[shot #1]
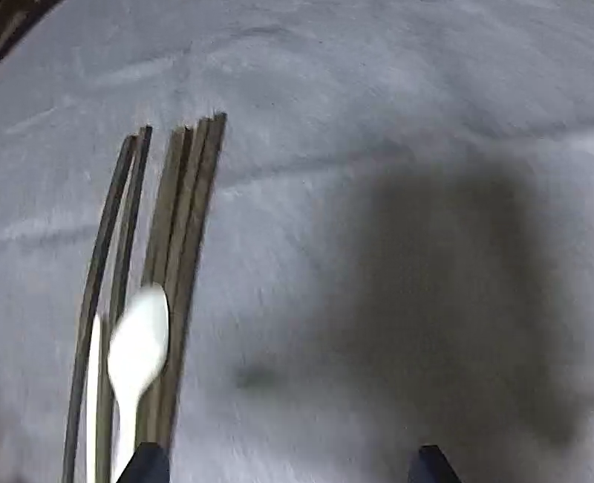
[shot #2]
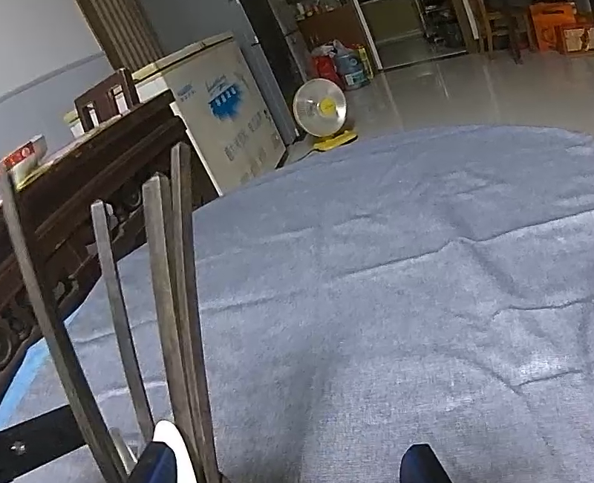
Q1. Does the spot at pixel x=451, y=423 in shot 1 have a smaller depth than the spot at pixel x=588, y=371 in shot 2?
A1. Yes

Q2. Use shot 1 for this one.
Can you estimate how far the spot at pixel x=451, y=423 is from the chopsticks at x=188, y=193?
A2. 6.2 inches

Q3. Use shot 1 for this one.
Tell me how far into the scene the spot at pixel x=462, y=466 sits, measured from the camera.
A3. 5.2 inches

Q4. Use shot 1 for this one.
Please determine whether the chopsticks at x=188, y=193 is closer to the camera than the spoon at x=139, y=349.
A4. No

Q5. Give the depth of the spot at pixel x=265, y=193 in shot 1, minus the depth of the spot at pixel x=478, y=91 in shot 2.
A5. -105.2 inches

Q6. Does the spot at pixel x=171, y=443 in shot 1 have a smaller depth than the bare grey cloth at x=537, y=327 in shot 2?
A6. Yes

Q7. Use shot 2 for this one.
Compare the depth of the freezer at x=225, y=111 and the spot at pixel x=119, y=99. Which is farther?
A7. The freezer at x=225, y=111

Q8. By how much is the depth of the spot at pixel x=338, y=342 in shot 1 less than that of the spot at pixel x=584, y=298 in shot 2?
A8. 5.2 inches

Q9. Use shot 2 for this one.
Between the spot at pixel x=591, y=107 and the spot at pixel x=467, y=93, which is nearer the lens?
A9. The spot at pixel x=591, y=107

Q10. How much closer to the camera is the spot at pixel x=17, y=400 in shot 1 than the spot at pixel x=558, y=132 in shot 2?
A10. 13.4 inches

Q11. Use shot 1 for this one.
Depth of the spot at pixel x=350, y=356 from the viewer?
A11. 6.3 inches

